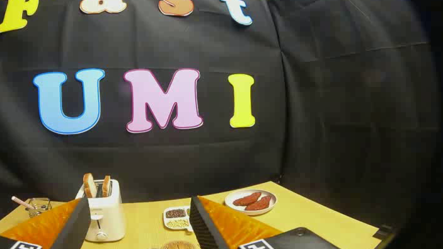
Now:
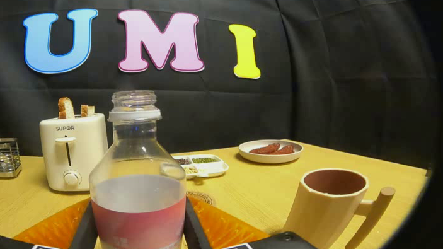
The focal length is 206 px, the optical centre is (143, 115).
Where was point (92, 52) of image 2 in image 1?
[102, 115]
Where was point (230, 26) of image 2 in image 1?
[230, 77]
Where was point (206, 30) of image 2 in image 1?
[206, 85]
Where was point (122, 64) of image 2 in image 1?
[129, 126]
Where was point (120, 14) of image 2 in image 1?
[125, 74]
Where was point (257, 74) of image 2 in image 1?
[252, 122]
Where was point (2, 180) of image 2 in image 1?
hidden
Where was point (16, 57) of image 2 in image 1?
[32, 116]
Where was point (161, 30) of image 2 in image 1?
[164, 90]
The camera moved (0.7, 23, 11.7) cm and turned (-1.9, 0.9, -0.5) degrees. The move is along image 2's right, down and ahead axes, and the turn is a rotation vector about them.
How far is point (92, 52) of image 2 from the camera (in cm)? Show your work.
In image 1: (102, 115)
Lens distortion: too large to triangulate
Depth by eye ≈ 70.2 cm
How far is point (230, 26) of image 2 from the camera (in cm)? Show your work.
In image 1: (230, 77)
Lens distortion: too large to triangulate
Depth by eye ≈ 82.8 cm
